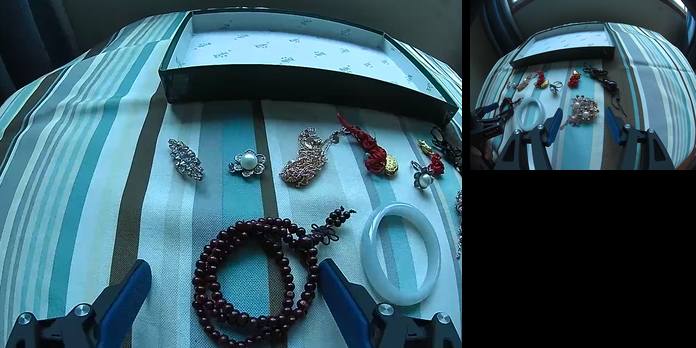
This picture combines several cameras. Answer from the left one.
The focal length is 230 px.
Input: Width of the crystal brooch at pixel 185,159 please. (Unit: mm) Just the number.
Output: 16
